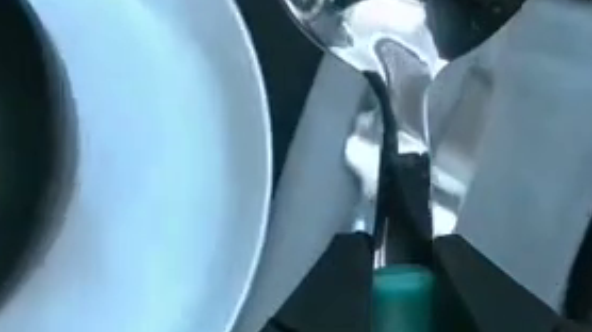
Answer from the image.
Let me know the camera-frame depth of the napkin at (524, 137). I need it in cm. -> The camera is 27.0 cm from the napkin at (524, 137).
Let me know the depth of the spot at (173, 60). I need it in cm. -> The camera is 28.0 cm from the spot at (173, 60).
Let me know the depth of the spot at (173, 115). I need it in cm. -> The camera is 28.3 cm from the spot at (173, 115).
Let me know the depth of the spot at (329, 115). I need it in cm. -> The camera is 27.8 cm from the spot at (329, 115).
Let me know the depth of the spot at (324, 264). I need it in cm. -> The camera is 9.3 cm from the spot at (324, 264).
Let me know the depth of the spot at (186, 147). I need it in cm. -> The camera is 28.3 cm from the spot at (186, 147).
